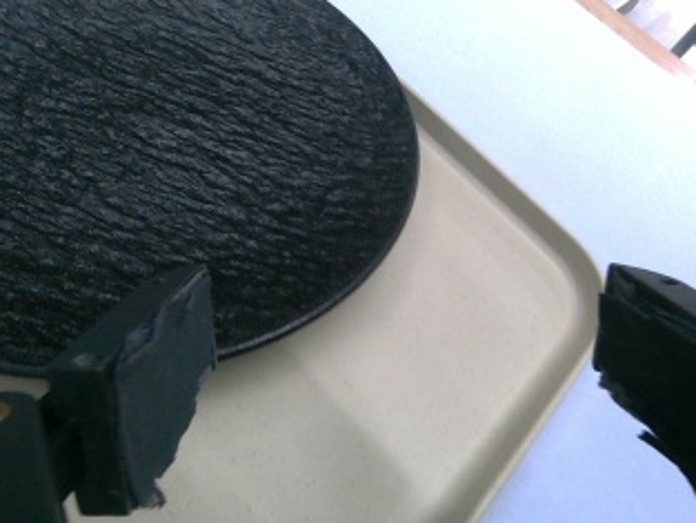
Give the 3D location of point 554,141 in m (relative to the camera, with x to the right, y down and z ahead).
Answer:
(0.119, -0.069, 0.274)

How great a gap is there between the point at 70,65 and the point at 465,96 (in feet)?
0.631

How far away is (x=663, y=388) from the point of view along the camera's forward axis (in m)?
0.077

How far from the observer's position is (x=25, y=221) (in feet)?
0.481

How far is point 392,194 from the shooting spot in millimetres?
178

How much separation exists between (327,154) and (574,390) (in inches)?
5.25

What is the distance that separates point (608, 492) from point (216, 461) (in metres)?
0.136

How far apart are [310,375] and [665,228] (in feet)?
0.730

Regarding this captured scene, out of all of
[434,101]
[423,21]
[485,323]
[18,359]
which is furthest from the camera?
[423,21]

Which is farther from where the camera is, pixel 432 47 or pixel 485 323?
pixel 432 47

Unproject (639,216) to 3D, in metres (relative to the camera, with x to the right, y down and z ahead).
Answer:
(0.161, -0.024, 0.260)

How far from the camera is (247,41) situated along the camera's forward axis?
21.1 centimetres

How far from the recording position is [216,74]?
20.0cm

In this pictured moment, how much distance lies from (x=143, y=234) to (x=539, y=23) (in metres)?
0.322

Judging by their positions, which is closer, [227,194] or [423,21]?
[227,194]

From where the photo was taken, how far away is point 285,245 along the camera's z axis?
160 mm

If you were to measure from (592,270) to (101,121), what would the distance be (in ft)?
0.674

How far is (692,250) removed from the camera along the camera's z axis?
258 mm

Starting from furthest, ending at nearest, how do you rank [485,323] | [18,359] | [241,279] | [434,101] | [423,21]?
1. [423,21]
2. [434,101]
3. [485,323]
4. [241,279]
5. [18,359]

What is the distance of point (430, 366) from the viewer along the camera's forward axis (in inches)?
6.80

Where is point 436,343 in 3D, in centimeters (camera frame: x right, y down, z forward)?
(3.3, 3.0, 17.8)

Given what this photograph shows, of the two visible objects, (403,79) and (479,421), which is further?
(403,79)

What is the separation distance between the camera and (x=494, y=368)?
179mm
